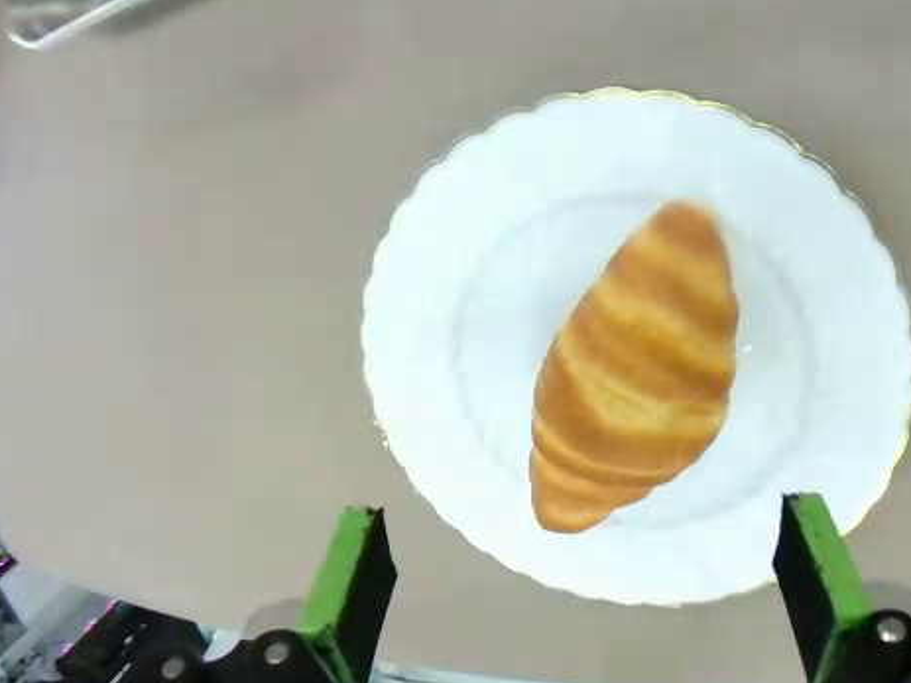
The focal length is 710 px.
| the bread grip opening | 0.068 meters |
